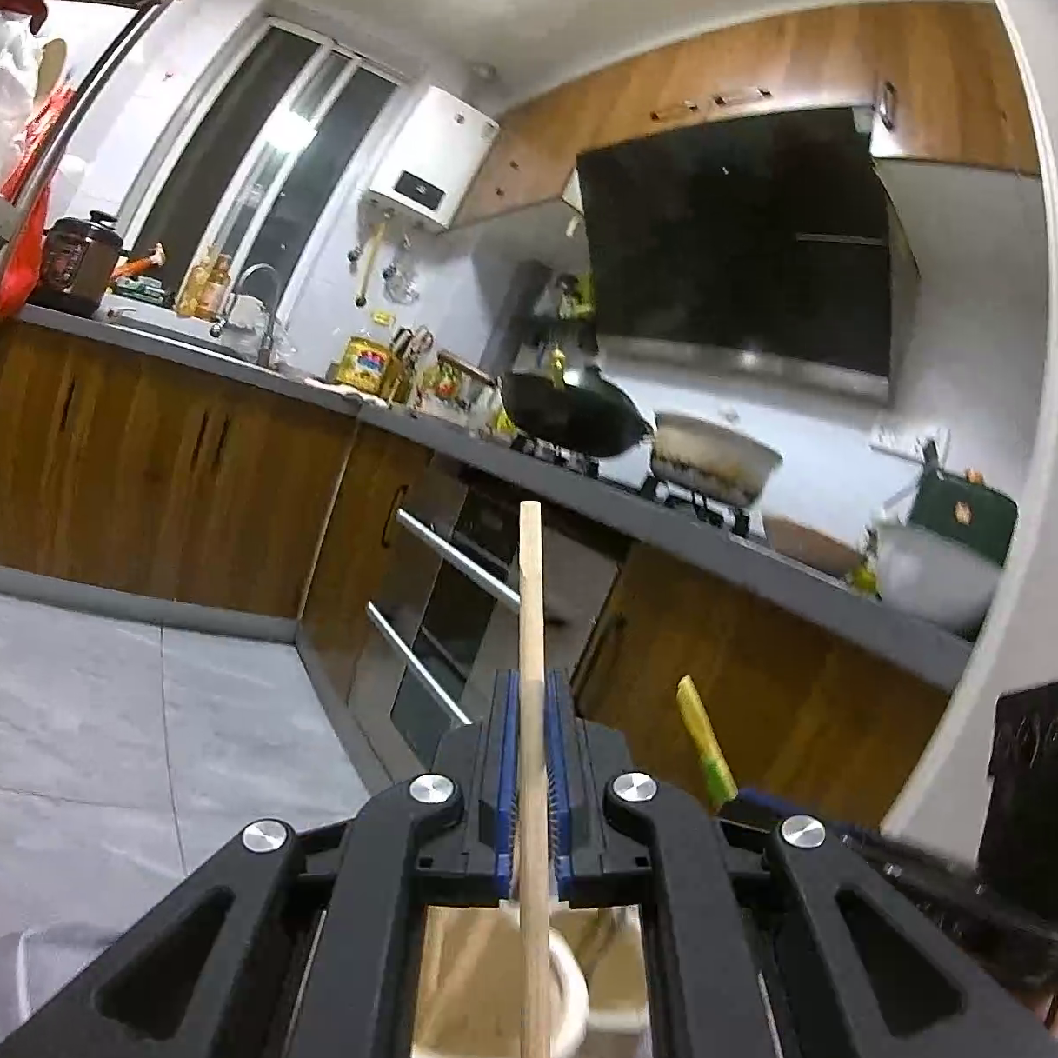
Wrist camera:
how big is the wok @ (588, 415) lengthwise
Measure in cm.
Approx. 27.8 centimeters.

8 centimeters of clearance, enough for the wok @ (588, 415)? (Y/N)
N.

